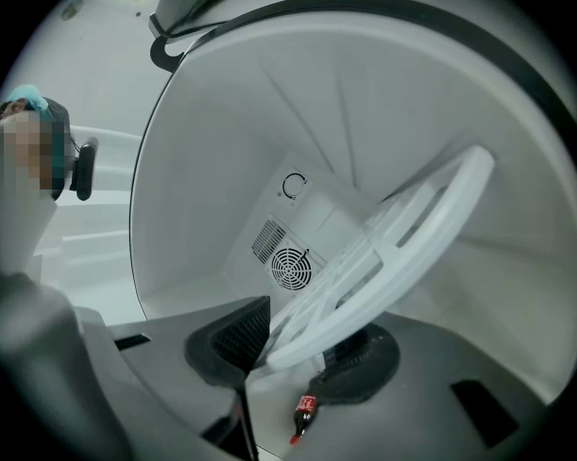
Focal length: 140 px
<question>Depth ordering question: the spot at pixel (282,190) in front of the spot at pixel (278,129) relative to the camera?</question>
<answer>nope</answer>
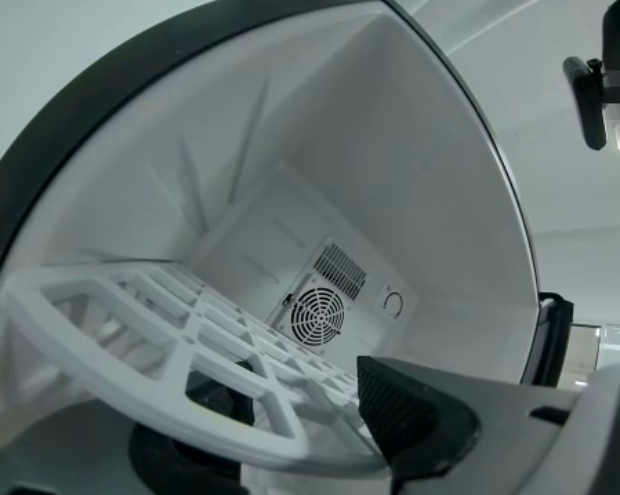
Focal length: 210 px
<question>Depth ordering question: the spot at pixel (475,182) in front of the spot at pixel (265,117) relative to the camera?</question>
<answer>nope</answer>
